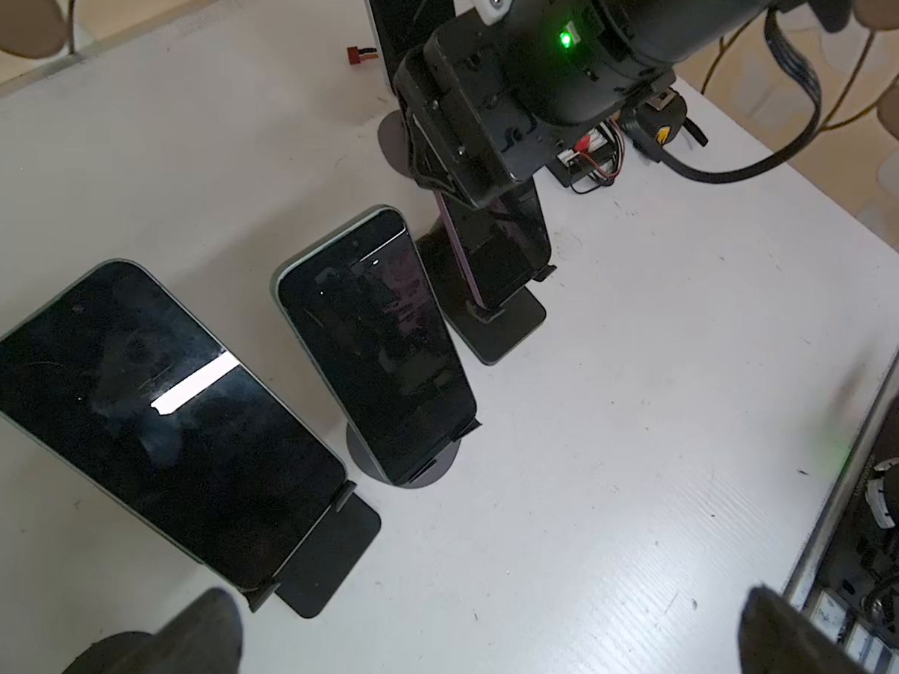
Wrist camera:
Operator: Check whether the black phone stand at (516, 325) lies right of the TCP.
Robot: yes
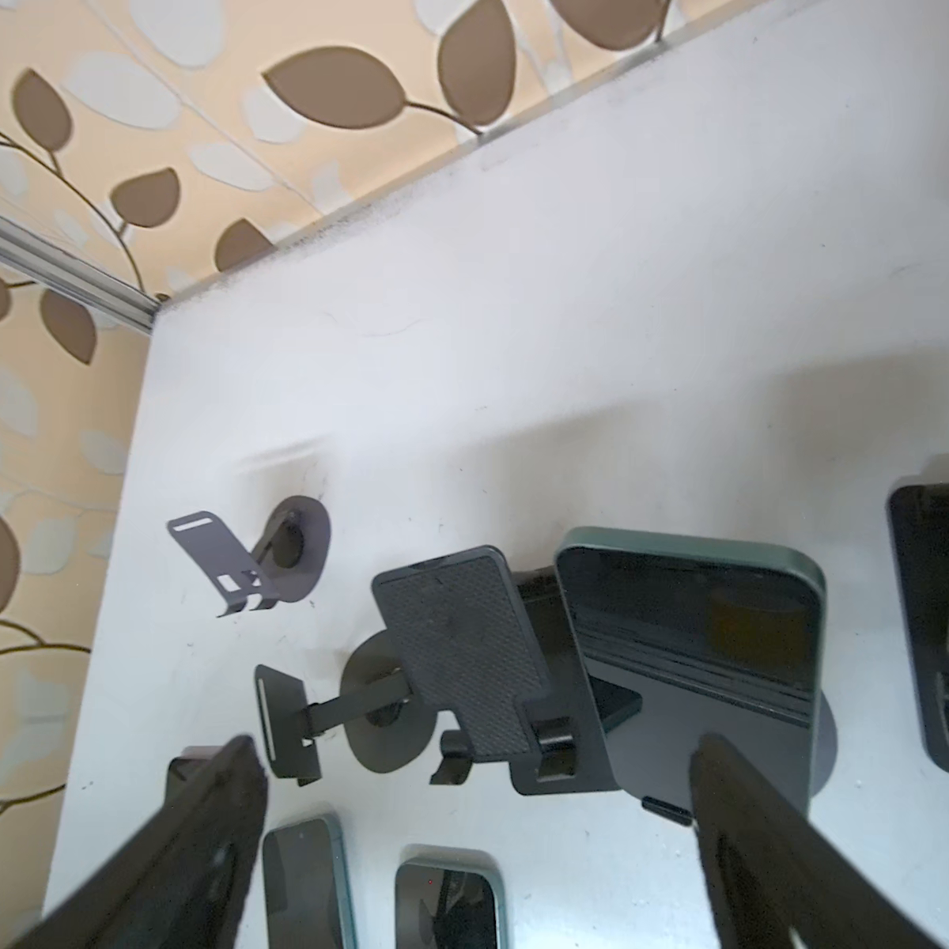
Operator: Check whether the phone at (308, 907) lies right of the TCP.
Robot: no
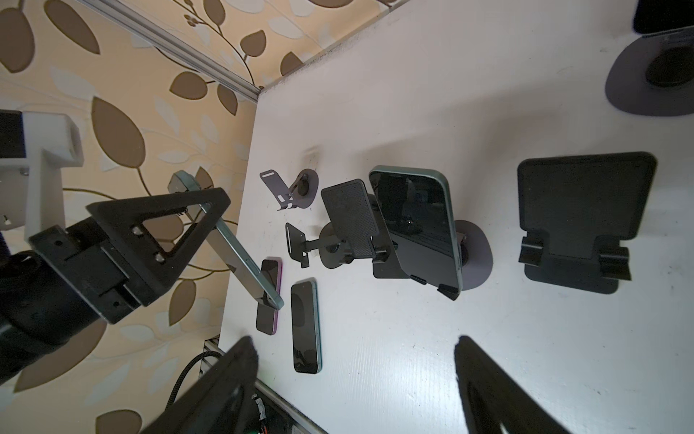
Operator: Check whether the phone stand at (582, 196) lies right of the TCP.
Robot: yes
